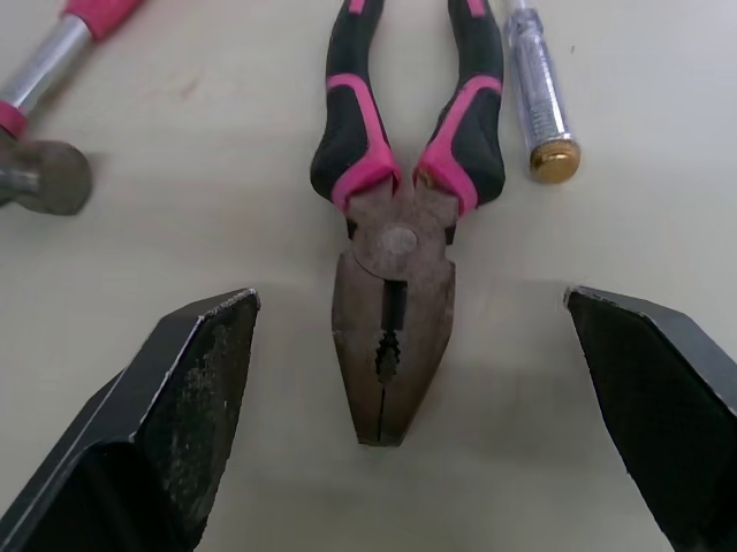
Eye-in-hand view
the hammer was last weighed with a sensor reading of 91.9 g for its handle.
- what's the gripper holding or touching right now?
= it isn't holding or touching anything.
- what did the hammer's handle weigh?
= 91.9 g
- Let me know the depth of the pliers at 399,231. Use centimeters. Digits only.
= 9.6
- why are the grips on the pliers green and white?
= they aren't green and white, they're black and pink.
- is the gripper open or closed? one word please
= open
